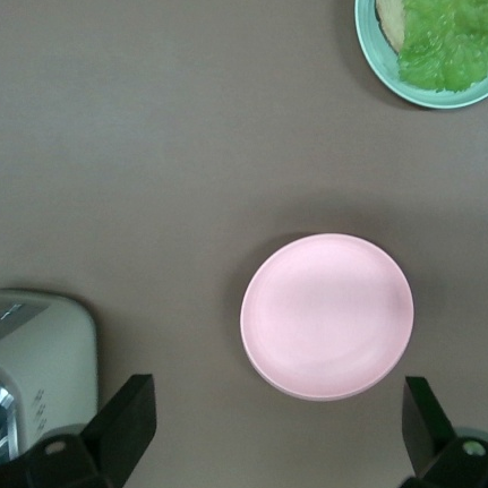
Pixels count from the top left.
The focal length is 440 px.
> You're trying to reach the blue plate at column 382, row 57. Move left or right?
With the gripper as reference, the blue plate at column 382, row 57 sits to the right.
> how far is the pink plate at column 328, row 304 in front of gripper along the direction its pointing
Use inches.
Looking down the gripper's axis, the fingertips are behind the pink plate at column 328, row 304 by 13.8 in.
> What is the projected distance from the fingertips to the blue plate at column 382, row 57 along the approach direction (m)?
Along the tool axis, the blue plate at column 382, row 57 sits beyond the tool tip by 0.324 m.
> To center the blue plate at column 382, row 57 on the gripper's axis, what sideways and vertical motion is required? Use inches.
To line the gripper up with the blue plate at column 382, row 57 in its own frame, it should move 3.6 in right and 9.0 in up.
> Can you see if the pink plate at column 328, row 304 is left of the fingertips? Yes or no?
No
